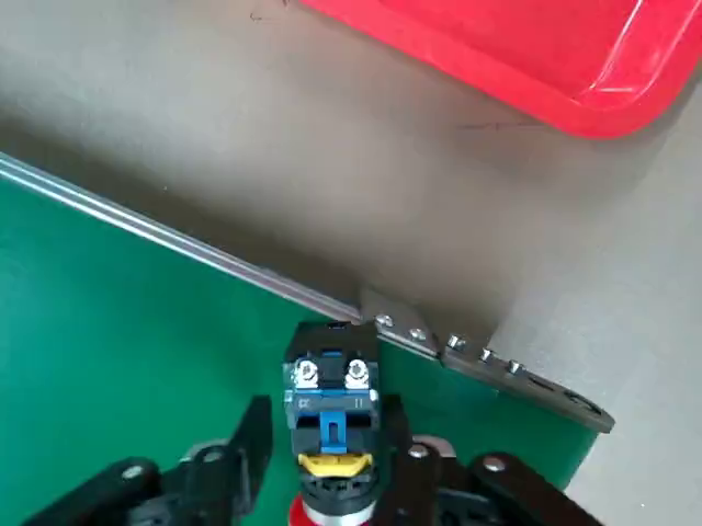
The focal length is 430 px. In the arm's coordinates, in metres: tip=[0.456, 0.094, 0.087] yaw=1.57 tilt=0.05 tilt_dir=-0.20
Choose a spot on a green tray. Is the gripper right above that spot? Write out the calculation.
Green tray: at (137, 350)
Going straight down, the gripper lands at: (329, 413)
Error right in the picture ≈ -0.076 m
Error up in the picture ≈ 0.020 m
Picture right, in the arm's axes = (cos(yaw), sin(yaw)) = (cos(1.57), sin(1.57)) = (0.001, 1.000)
Picture up, in the arm's axes = (-sin(yaw), cos(yaw)) = (-1.000, 0.001)
Move = error right × picture right + error up × picture up = -0.076 × (0.001, 1.000) + 0.020 × (-1.000, 0.001) = (-0.020, -0.076) m
Goal = tip + move = (0.456, 0.094) + (-0.020, -0.076) = (0.436, 0.018) m
Distance to move = √((-0.020)² + (-0.076)²) = 0.079 m
Lined up (within 0.02 m)? 0.079 ≥ 0.02, so no
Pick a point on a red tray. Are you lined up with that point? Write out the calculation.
Red tray: at (596, 68)
Going straight down, the gripper lands at: (329, 413)
Error right in the picture ≈ 0.128 m
Error up in the picture ≈ 0.140 m
Picture right, in the arm's axes = (cos(yaw), sin(yaw)) = (cos(1.57), sin(1.57)) = (0.001, 1.000)
Picture up, in the arm's axes = (-sin(yaw), cos(yaw)) = (-1.000, 0.001)
Move = error right × picture right + error up × picture up = 0.128 × (0.001, 1.000) + 0.140 × (-1.000, 0.001) = (-0.140, 0.128) m
Goal = tip + move = (0.456, 0.094) + (-0.140, 0.128) = (0.316, 0.222) m
Distance to move = √((-0.140)² + 0.128²) = 0.190 m
Lined up (within 0.02 m)? 0.190 ≥ 0.02, so no
